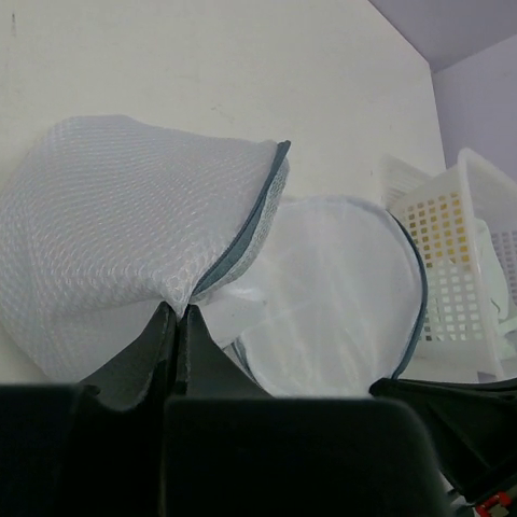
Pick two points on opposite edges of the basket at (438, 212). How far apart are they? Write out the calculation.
Actual span ≈ 22.0 cm
Edges: (454, 167), (492, 375)
Apparent span = √((492 - 454)² + (375 - 167)²) = 211 px
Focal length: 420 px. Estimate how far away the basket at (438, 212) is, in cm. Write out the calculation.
Depth = focal length × actual span / apparent span = 420 × 22.0 / 211 = 43.8 cm
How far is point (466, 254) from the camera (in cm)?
43.9
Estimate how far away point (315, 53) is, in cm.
48.9
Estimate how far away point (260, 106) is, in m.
0.401
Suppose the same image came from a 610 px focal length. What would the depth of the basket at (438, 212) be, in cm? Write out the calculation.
Depth = focal length × actual span / apparent span = 610 × 22.0 / 211 = 63.6 cm
